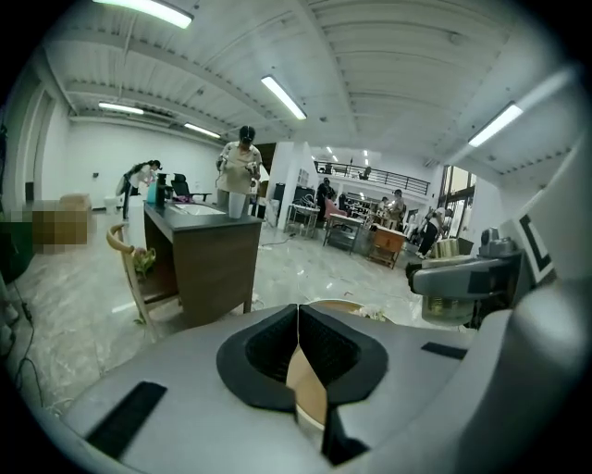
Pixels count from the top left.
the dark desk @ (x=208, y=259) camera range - 0.52 m.
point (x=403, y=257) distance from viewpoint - 2.95 m.
